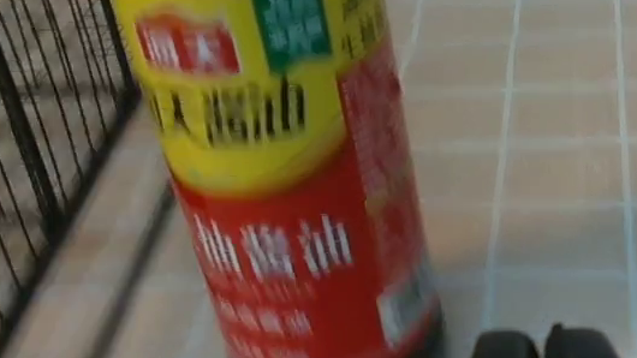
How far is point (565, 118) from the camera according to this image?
455 mm

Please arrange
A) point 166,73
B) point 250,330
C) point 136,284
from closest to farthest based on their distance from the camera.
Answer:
point 166,73, point 250,330, point 136,284

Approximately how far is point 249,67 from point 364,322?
0.089m

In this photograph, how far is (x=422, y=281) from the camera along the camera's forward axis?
31.7 cm

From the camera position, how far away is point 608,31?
504 mm

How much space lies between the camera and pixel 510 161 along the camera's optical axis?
17.31 inches

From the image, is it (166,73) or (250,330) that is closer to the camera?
(166,73)

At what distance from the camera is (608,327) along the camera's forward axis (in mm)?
356

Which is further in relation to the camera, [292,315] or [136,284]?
[136,284]

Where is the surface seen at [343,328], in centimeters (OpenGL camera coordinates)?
(0.7, -4.0, -30.0)

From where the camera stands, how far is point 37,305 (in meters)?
0.426

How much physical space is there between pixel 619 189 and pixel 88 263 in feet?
0.675

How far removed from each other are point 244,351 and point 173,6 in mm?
114

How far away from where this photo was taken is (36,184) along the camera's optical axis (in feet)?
1.306

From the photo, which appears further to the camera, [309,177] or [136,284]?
[136,284]

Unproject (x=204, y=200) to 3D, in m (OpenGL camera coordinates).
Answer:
(-0.027, -0.005, -0.277)

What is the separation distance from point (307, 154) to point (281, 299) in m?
0.048

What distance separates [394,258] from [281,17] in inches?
3.39

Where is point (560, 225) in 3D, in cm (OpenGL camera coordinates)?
(9.0, -1.8, -40.2)

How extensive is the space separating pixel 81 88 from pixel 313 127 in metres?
0.289

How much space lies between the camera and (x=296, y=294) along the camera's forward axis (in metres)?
0.290

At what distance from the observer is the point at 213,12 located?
23.7cm

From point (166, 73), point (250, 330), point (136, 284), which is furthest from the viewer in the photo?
point (136, 284)
